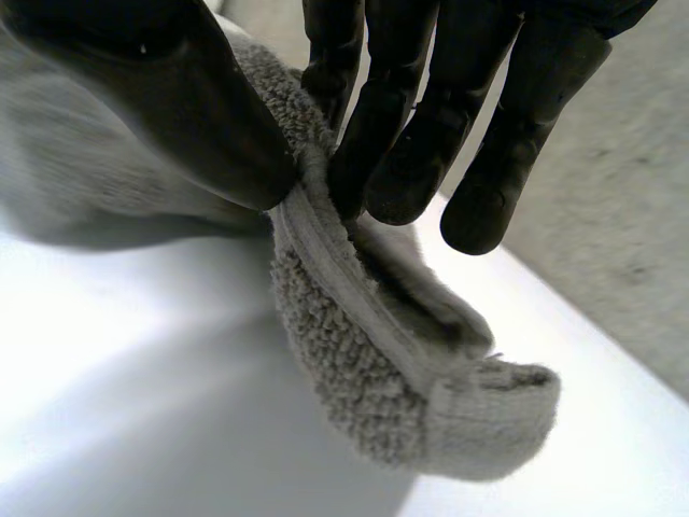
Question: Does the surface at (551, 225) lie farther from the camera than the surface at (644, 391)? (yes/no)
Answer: yes

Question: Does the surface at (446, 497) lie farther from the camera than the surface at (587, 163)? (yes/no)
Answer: no

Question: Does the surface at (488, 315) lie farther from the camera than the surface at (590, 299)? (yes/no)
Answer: no

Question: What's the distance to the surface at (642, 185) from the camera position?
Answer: 447 millimeters

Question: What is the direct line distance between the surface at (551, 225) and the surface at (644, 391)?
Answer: 199 millimeters

